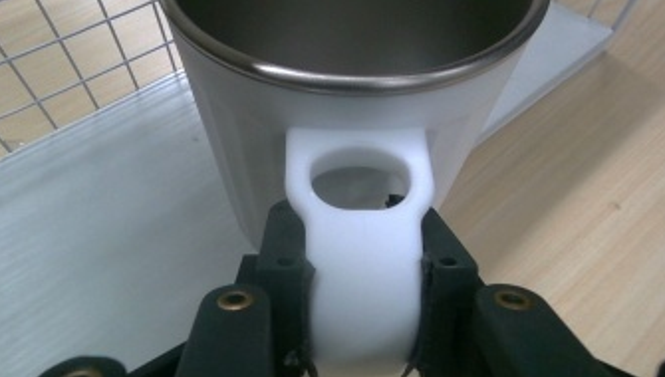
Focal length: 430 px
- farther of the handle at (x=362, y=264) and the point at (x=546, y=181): the point at (x=546, y=181)
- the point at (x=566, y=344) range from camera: 62 mm
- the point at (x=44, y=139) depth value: 221 mm
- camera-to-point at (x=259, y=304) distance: 68 mm
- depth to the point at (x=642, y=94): 284 mm
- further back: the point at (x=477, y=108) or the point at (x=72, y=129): the point at (x=72, y=129)
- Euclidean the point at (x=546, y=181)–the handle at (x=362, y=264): 193 mm
